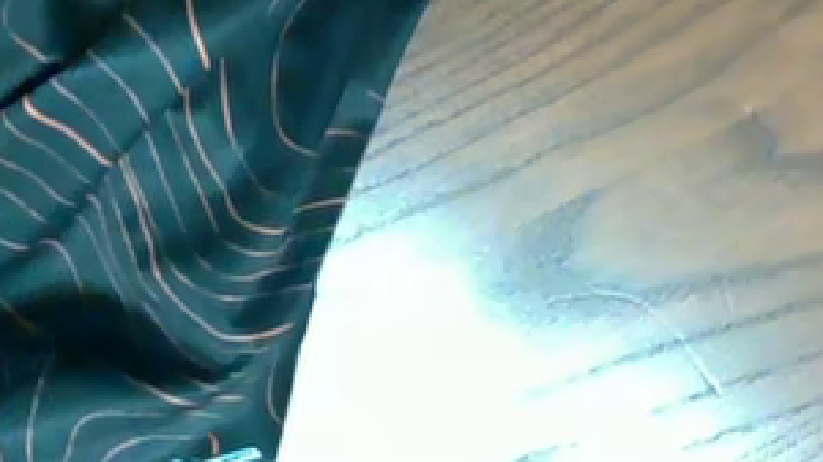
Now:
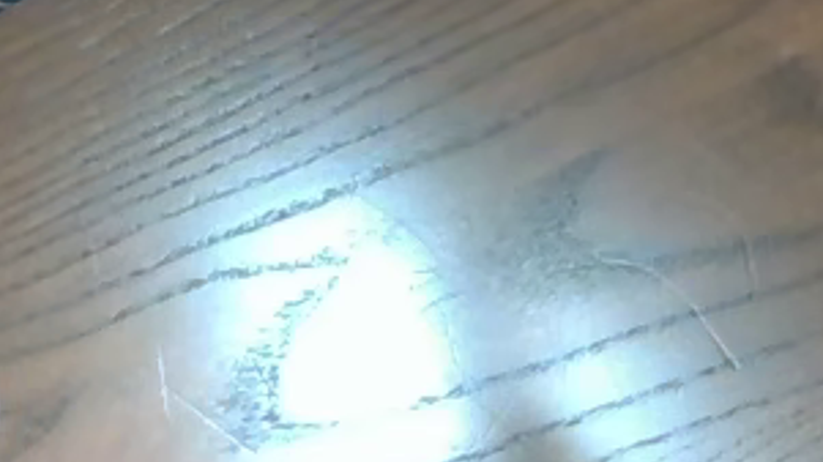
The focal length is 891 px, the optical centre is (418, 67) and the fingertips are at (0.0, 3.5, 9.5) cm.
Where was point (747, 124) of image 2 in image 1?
[718, 170]
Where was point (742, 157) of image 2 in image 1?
[714, 199]
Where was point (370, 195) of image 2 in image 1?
[396, 231]
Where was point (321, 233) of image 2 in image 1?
[359, 265]
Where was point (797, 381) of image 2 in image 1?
[774, 407]
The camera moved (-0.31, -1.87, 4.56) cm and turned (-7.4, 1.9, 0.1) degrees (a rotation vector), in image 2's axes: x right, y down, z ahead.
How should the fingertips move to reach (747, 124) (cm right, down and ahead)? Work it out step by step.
In image 1: (718, 170)
Lens distortion: small
Corrected for the turn = (718, 170) rotated by (7.4, -1.9, -0.1) degrees = (684, 53)
Parallax in y = 53 - 124 = -71 px
Pixels from centre = 53 - 67 = -14 px
Depth = (focal length * move down - pixels from centre * move ahead) / parallax = (891 * (-1.87) - (-14) * 4.56) / (-71) = (-1666.17 - (-63.84)) / (-71) = -1602.33 / (-71) = 22.6 cm
Right of the camera = (x - centre x) * depth / focal length = (747 - 418) * 22.6 / 891 = 8.3 cm
Down from the camera = (y - centre y) * depth / focal length = (124 - 67) * 22.6 / 891 = 1.4 cm
Offset = (right, down, depth) - fingertips = (8.3, 1.4, 22.6) - (0.0, 3.5, 9.5) = (8.3, -2.1, 13.1) cm
Between the fingers? no
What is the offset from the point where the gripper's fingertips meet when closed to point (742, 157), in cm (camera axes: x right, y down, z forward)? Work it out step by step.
In image 1: (714, 199)
Lens distortion: small
Corrected for the turn = (714, 199) rotated by (7.4, -1.9, -0.1) degrees = (679, 82)
Parallax in y = 82 - 157 = -75 px
Pixels from centre = 82 - 67 = 15 px
Depth = (focal length * move down - pixels from centre * move ahead) / parallax = (891 * (-1.87) - 15 * 4.56) / (-75) = (-1666.17 - 68.4) / (-75) = -1734.57 / (-75) = 23.1 cm
Right of the camera = (x - centre x) * depth / focal length = (742 - 418) * 23.1 / 891 = 8.4 cm
Down from the camera = (y - centre y) * depth / focal length = (157 - 67) * 23.1 / 891 = 2.3 cm
Offset = (right, down, depth) - fingertips = (8.4, 2.3, 23.1) - (0.0, 3.5, 9.5) = (8.4, -1.2, 13.6) cm
Between the fingers? no
